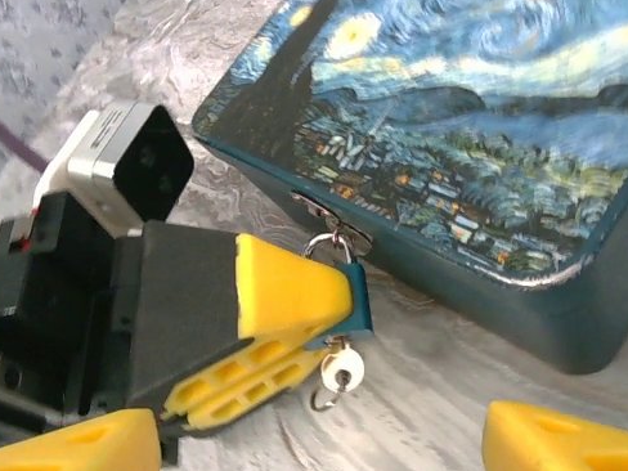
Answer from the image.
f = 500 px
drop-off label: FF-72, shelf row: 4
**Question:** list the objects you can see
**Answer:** A dark box with a painted lid, a blue padlock with a key in it, a robot gripper with yellow fingers, a silver and black camera-like device, and a marbled surface.

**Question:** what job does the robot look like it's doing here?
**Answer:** It seems to be handling the lock on a box, maybe to unlock it or hold it steady.

**Question:** Distance of the padlock at [360, 297] from the lens?
**Answer:** 15.9 centimetres

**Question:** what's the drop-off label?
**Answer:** FF-72

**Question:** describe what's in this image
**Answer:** A black gripper with yellow fingers holds a blue padlock that hangs from the latch of a dark box with a swirling night-sky painting on its lid, all on a marbled surface.

